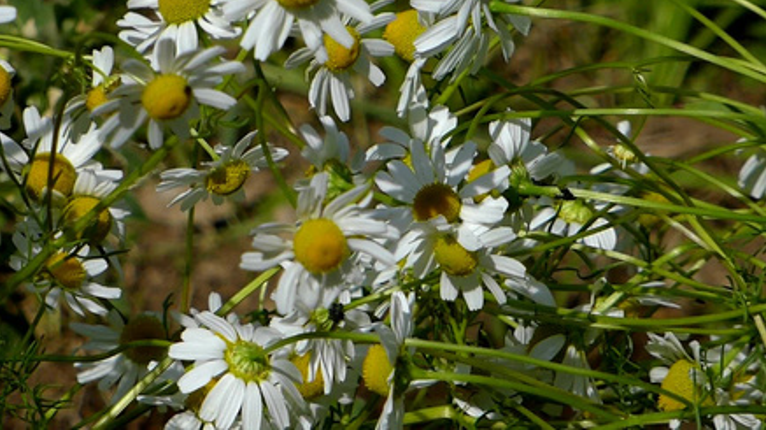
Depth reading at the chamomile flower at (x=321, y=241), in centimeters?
22.6 centimetres
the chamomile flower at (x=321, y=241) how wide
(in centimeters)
2.0 centimetres
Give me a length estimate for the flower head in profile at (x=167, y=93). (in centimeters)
2.1 centimetres
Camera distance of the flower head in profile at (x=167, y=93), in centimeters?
22.6 centimetres
